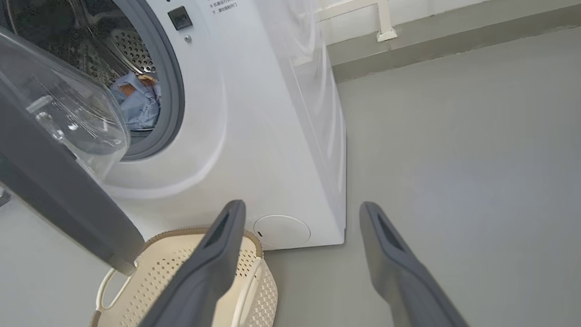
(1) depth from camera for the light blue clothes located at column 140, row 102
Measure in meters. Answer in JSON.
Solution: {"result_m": 0.455}
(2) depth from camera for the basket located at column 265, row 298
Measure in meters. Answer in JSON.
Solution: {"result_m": 0.416}
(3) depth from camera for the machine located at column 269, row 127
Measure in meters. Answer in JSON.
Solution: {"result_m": 0.367}
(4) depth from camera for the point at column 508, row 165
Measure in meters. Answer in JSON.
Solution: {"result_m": 0.517}
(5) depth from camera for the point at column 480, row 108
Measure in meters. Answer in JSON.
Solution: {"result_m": 0.660}
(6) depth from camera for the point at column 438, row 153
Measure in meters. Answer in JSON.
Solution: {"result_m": 0.604}
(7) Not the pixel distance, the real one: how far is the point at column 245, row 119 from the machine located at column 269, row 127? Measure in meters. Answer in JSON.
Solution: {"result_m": 0.033}
